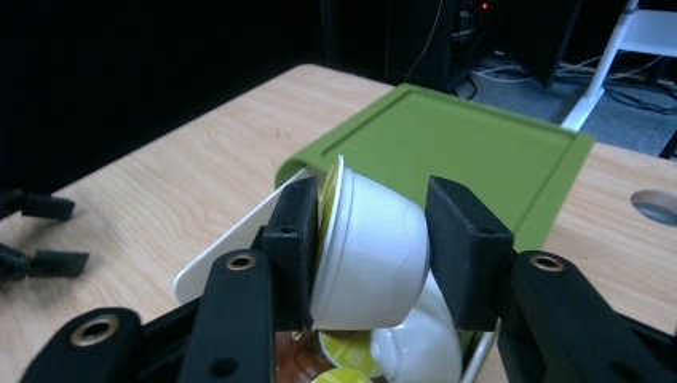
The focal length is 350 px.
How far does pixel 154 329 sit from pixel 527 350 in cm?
6.8

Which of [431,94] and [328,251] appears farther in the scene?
[431,94]

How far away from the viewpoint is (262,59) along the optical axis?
1071 millimetres

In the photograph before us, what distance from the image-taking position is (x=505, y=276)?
0.070 m

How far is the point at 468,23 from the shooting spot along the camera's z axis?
1662 millimetres

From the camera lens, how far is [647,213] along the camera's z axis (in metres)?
0.338

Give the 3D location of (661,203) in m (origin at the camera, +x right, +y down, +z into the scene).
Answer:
(0.322, 0.012, 0.343)

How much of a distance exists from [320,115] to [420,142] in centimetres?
30.4

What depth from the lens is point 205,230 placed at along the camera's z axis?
0.349 meters

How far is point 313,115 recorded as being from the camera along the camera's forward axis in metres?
0.506

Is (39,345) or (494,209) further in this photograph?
(39,345)

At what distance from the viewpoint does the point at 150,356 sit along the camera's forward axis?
60 mm

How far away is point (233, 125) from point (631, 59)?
6.558ft

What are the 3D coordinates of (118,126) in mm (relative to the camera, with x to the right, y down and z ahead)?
(-467, -137, 736)

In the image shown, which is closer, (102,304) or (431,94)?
(431,94)

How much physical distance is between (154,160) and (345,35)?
1265mm

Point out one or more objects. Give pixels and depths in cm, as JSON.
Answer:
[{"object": "cup", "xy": [371, 243], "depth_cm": 7.9}, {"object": "green lid", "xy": [455, 152], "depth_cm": 21.2}]

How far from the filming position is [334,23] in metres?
1.352
